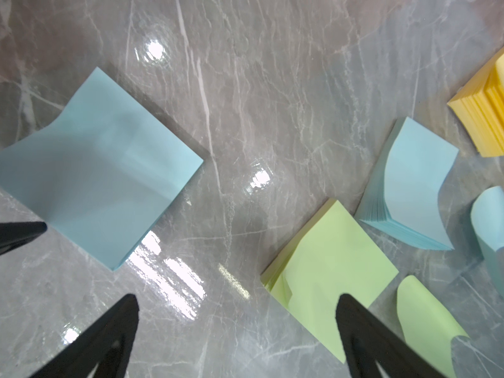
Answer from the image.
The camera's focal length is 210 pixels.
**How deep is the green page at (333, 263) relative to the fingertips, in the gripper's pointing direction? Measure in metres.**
~0.050 metres

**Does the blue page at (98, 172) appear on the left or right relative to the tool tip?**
left

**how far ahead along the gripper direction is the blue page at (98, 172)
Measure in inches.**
~1.9 inches

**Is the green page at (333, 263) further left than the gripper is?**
no

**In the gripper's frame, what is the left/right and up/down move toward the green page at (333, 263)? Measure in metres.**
0.068 metres right, 0.027 metres down

